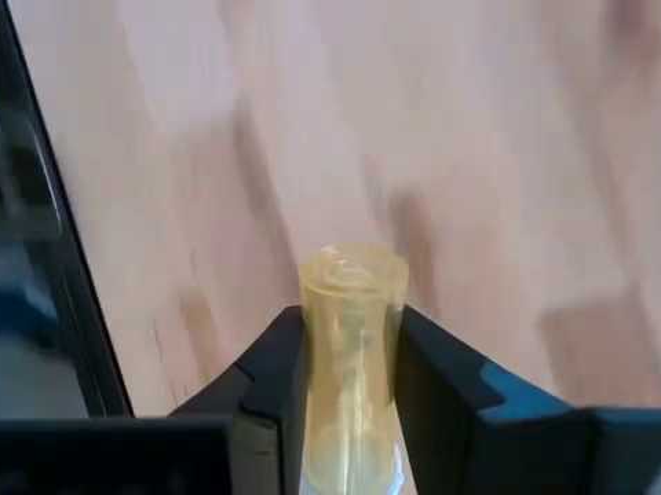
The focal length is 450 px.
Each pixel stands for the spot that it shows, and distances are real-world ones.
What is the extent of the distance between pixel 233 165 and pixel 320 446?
0.126 meters

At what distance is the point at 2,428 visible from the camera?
0.033 meters

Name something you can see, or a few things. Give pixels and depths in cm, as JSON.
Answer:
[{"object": "small yellowish translucent bottle", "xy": [350, 349], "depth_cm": 9.3}]

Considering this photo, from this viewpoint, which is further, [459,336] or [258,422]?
[459,336]

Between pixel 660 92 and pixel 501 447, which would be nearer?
pixel 501 447

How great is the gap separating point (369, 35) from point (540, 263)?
0.114 metres

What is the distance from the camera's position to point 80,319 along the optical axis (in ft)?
0.649

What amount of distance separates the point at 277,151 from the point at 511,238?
10.1 cm

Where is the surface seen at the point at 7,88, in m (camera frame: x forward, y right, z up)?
(0.192, -0.146, 0.072)

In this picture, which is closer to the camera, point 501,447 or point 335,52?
point 501,447

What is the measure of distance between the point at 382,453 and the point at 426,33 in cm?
15.6

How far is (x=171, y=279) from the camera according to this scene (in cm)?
19.4

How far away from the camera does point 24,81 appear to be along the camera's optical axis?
19.4cm

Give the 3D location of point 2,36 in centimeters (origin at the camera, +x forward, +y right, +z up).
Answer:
(19.5, -15.0, 9.7)

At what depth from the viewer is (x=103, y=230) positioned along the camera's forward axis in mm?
196

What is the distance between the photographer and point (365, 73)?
183mm

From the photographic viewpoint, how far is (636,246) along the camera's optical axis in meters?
0.176

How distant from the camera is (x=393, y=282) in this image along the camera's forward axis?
0.093m
